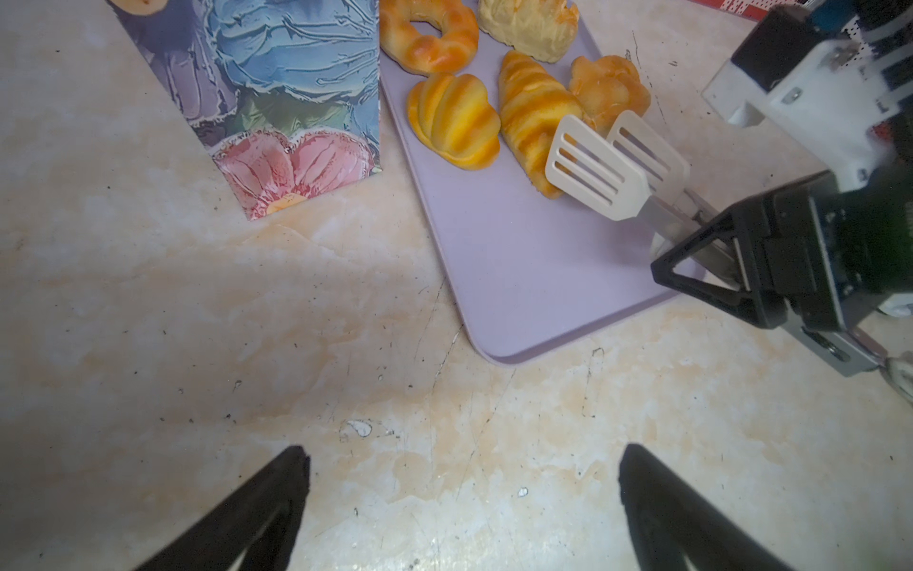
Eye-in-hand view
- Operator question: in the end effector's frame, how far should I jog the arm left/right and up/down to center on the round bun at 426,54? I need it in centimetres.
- Left by 3.1 centimeters, then up by 13.1 centimeters.
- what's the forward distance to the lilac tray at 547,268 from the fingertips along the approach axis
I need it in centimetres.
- ~20.3 centimeters.
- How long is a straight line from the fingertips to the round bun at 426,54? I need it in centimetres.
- ~32.6 centimeters.
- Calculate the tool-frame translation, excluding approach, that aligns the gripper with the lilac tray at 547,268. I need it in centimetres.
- Right by 7.9 centimeters, then down by 3.3 centimeters.
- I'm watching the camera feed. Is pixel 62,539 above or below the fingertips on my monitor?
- Below.
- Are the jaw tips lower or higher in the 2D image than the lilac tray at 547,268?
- Lower.
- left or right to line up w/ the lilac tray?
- Right.
